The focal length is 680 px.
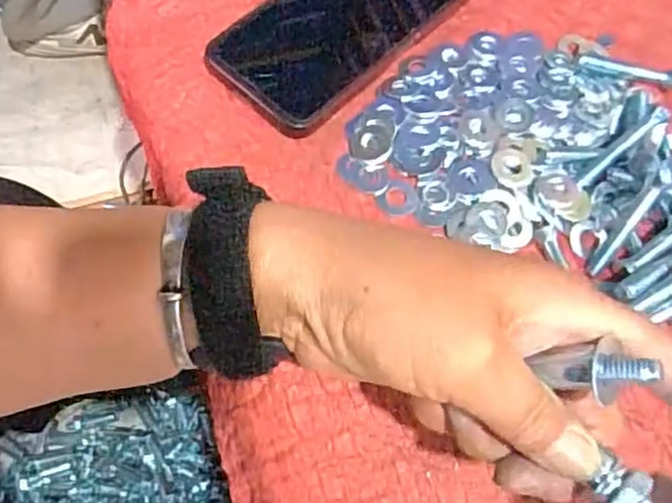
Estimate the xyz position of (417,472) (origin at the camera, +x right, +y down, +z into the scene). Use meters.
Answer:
(0.034, 0.095, 0.305)

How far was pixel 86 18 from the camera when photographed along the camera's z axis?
0.868 meters

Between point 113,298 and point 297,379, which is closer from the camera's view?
point 113,298

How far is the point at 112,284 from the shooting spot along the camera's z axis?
8.72 inches

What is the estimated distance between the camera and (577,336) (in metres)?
0.222

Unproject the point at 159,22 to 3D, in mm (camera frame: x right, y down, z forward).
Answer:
(-106, -137, 390)

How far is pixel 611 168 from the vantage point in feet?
1.210

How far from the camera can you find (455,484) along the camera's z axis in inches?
11.98

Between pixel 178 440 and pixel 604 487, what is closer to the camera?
pixel 604 487

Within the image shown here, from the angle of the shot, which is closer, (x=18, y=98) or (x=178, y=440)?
(x=178, y=440)

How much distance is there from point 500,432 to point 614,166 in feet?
0.665

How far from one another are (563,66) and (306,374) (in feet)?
0.783

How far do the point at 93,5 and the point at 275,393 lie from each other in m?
0.736

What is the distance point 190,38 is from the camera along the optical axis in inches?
15.14

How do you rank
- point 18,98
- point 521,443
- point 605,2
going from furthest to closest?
point 18,98 > point 605,2 > point 521,443

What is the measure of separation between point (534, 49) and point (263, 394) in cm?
25.8

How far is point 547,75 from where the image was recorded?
402mm

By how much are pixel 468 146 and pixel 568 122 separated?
2.34 inches

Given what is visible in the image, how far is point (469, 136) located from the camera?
0.375 m

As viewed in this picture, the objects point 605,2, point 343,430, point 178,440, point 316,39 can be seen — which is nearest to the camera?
point 343,430

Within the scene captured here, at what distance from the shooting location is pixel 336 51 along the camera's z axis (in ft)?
1.255

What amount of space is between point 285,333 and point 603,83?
0.274 m

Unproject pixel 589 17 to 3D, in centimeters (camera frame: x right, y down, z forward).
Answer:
(15.6, -14.7, 43.7)
